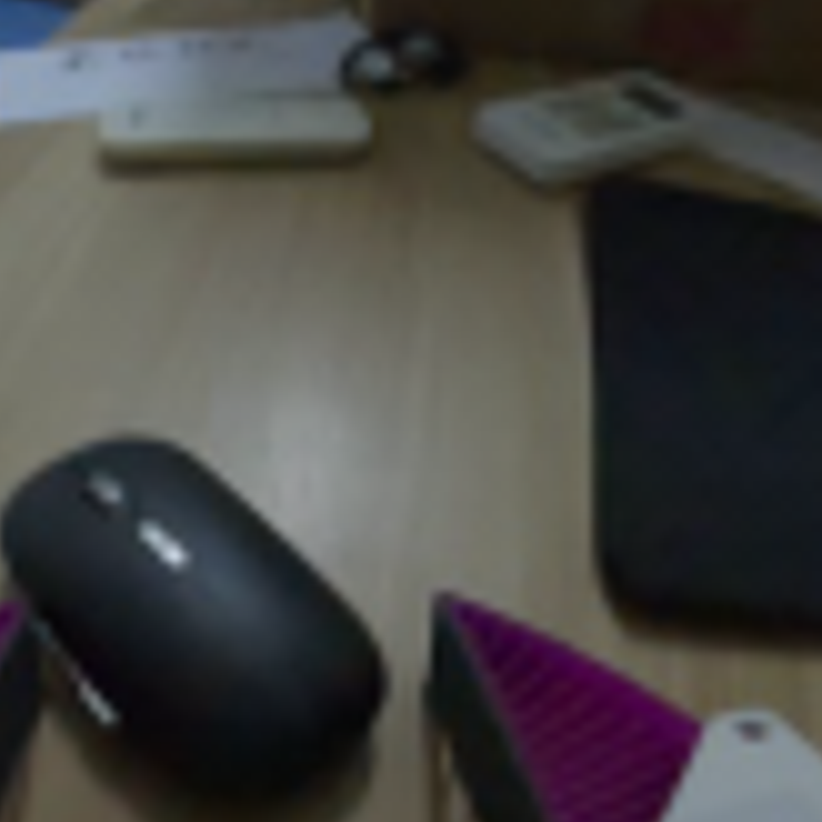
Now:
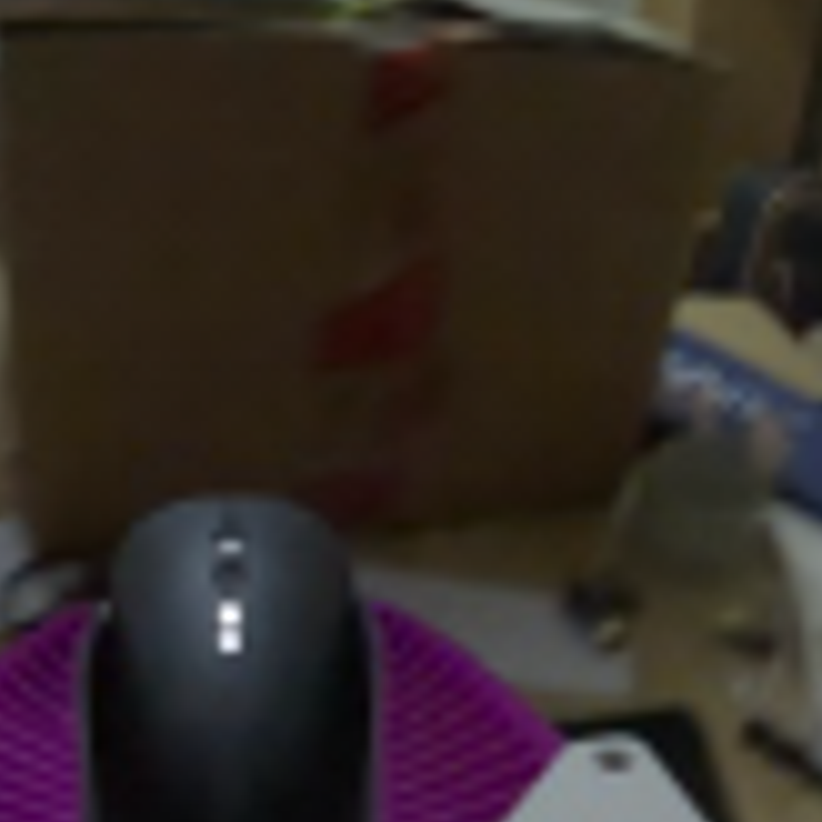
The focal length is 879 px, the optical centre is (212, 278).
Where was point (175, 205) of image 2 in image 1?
out of view
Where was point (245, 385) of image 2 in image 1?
out of view
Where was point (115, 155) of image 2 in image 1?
out of view
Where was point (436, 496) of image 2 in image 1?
[773, 52]
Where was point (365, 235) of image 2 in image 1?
out of view
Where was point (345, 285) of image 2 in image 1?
out of view
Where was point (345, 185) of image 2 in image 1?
out of view
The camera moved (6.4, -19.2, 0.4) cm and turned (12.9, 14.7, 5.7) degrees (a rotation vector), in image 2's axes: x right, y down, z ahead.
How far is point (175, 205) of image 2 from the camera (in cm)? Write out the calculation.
Same point in image 1: out of view, so can't triangulate
Depth by eye ≈ 42.4 cm
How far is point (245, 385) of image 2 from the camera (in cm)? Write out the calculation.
Same point in image 1: out of view, so can't triangulate
Depth by eye ≈ 47.1 cm
